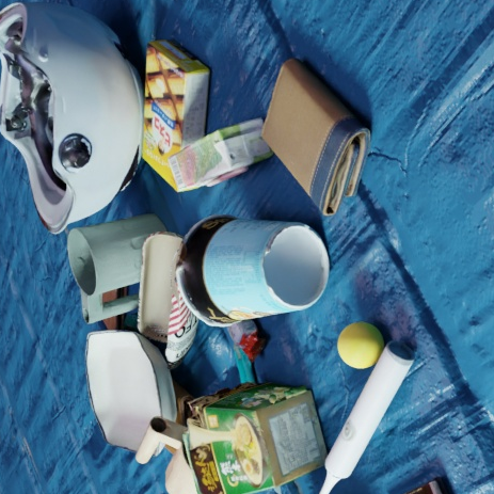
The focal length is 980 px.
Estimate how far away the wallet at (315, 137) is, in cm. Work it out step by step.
Endpoints: (272, 93), (358, 185)
Physical span ≈ 10.9 cm
Span in the image = √((358 − 272)² + (185 − 93)²) = 126 px
Depth = focal length × physical span ÷ span in the image = 980 × 10.9 ÷ 126 = 84.8 cm
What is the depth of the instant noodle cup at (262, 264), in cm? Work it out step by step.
Endpoints: (176, 271), (329, 271)
Physical span ≈ 14.3 cm
Span in the image = 329 − 176 = 153 px
Depth = focal length × physical span ÷ span in the image = 980 × 14.3 ÷ 153 = 91.6 cm
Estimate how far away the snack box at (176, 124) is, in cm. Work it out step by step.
Endpoints: (179, 45), (172, 187)
Physical span ≈ 15.3 cm
Span in the image = √((179 − 172)² + (187 − 45)²) = 142 px
Depth = focal length × physical span ÷ span in the image = 980 × 15.3 ÷ 142 = 105.6 cm
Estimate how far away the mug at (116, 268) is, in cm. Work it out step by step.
Endpoints: (116, 220), (116, 315)
Physical span ≈ 11.7 cm
Span in the image = 315 − 220 = 95 px
Depth = focal length × physical span ÷ span in the image = 980 × 11.7 ÷ 95 = 120.7 cm
